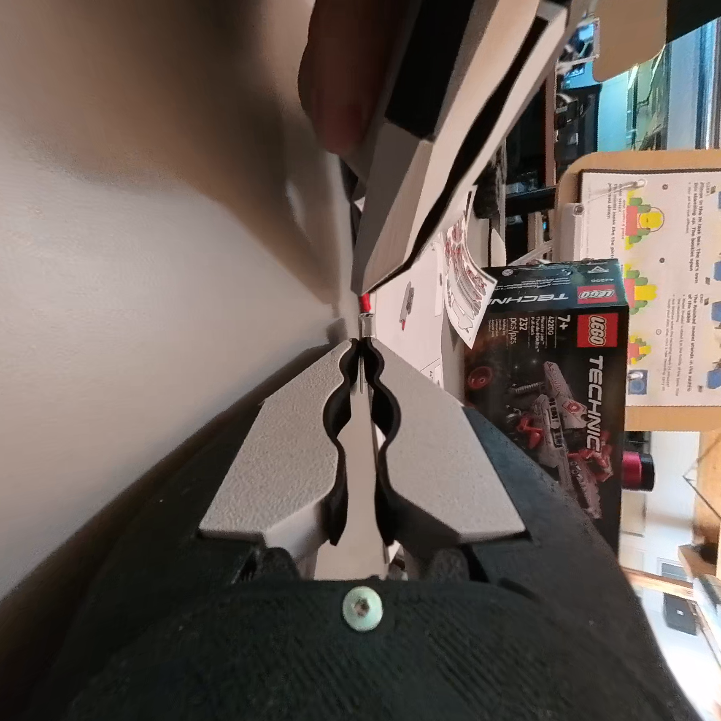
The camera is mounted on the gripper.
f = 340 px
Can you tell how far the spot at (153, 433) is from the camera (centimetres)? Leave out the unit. 8.2
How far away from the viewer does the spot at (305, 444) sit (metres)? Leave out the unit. 0.081
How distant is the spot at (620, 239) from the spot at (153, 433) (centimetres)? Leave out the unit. 52.5
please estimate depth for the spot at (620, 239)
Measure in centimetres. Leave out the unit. 41.9
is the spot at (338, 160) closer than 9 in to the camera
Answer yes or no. yes
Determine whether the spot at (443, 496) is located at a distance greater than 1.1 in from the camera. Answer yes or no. yes
